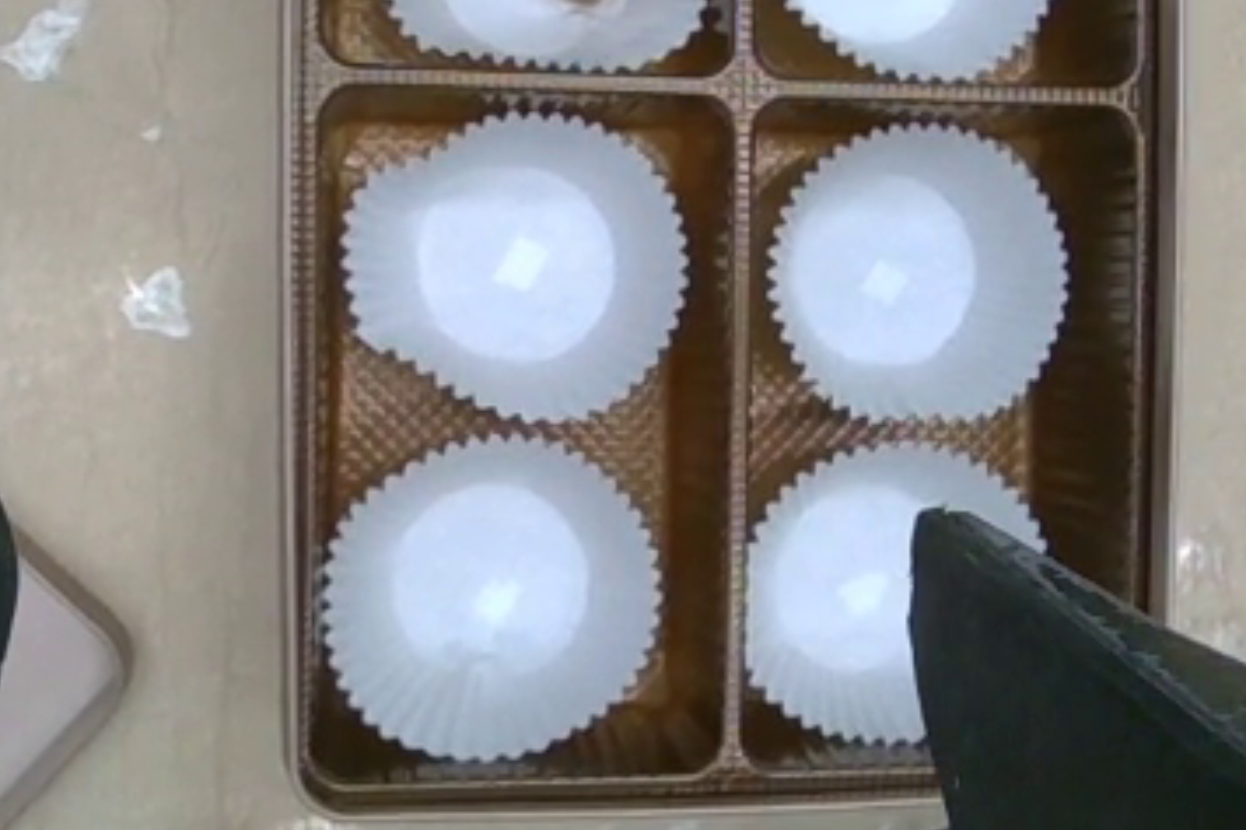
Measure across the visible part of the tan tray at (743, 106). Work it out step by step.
True size ~ 20.0 cm
Opposite edges: (288, 127), (1167, 127)
Apparent size = 1167 - 288 = 879 px
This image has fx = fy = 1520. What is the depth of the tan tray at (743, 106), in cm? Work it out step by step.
Depth = focal length * true size / apparent size = 1520 * 20.0 / 879 = 34.6 cm
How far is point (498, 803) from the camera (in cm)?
33.2
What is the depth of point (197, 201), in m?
0.37
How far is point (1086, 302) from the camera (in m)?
0.36
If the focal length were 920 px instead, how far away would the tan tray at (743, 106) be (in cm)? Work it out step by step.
Depth = focal length * true size / apparent size = 920 * 20.0 / 879 = 20.9 cm
